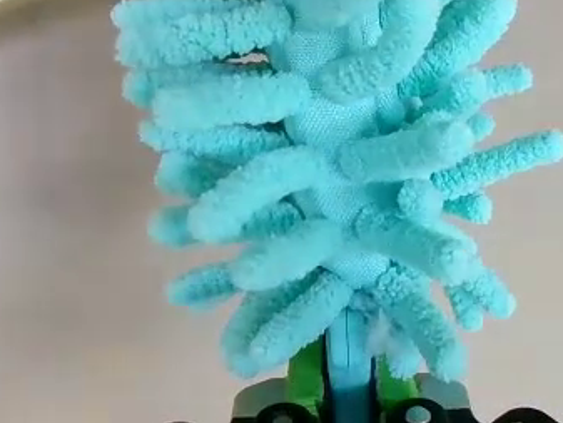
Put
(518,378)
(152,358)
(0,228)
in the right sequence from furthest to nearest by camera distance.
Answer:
(518,378)
(152,358)
(0,228)

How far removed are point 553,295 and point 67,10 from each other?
15.29 inches

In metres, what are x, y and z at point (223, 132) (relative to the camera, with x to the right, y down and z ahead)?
(-0.010, -0.013, 0.102)

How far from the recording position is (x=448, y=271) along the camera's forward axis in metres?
0.105

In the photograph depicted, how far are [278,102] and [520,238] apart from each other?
0.360m

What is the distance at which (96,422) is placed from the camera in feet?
1.122

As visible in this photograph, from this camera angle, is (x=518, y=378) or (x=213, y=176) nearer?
(x=213, y=176)

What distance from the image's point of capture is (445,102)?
0.108 meters

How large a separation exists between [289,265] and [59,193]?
24.5 centimetres

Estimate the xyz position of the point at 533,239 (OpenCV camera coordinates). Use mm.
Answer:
(183, 22, 415)

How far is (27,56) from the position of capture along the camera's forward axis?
0.299 meters

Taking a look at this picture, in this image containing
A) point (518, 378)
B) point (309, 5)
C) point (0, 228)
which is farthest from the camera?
point (518, 378)

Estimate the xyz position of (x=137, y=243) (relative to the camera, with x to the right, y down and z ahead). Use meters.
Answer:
(-0.080, 0.018, 0.333)

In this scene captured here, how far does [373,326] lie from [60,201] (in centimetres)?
24.4

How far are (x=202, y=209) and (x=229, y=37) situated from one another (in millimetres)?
28

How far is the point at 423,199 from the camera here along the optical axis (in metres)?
0.104

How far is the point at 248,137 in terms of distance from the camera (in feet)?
0.338

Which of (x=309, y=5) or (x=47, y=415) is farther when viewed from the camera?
(x=47, y=415)

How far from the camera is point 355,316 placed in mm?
117

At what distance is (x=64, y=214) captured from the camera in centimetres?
31.9

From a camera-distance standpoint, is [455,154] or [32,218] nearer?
[455,154]

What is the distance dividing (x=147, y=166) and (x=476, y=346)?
0.856ft

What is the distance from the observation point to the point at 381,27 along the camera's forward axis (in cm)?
9.3
